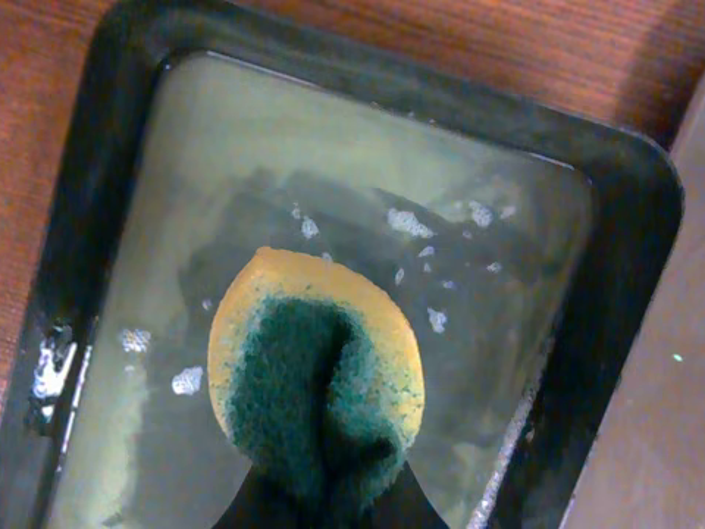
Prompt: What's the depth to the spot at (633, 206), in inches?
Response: about 6.4 inches

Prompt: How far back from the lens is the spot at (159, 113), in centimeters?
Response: about 17.8 centimeters

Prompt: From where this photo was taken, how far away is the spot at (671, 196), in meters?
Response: about 0.148 meters

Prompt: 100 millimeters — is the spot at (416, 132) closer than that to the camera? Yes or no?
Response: no

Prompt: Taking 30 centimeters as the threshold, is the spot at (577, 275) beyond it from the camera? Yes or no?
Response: no

